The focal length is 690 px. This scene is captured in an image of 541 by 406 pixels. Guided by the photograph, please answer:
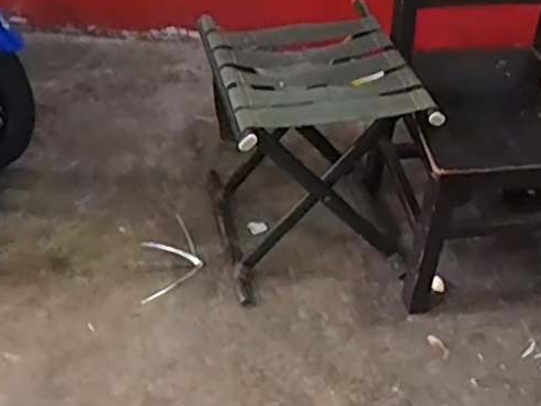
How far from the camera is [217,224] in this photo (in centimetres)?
121.4

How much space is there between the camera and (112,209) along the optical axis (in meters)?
1.259

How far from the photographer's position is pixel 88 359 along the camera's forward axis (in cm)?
101.1

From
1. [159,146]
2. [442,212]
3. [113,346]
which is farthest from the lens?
[159,146]

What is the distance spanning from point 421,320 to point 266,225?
317mm

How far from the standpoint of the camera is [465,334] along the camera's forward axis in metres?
1.044

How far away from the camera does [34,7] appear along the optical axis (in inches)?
64.43

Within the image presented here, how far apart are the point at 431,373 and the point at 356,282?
0.196 metres

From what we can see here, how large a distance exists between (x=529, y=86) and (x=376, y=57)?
0.777ft

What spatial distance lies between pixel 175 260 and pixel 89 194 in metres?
0.250

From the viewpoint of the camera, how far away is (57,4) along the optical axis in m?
1.632

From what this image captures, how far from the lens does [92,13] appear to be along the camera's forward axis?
64.25 inches

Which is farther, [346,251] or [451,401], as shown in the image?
[346,251]

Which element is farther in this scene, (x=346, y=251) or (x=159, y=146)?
(x=159, y=146)

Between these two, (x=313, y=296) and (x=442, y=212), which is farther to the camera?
(x=313, y=296)

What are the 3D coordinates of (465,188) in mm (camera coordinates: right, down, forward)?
(357, -27, 1251)

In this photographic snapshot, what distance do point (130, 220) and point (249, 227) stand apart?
0.708 ft

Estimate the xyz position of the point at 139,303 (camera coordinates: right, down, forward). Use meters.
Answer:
(-0.205, 0.158, 1.080)

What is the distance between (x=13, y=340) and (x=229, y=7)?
2.927ft

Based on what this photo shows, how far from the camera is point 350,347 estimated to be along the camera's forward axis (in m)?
1.033

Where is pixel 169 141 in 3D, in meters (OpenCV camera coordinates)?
(-0.205, -0.126, 1.401)

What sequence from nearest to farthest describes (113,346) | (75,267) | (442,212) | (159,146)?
(442,212)
(113,346)
(75,267)
(159,146)

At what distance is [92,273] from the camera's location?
114.1 cm
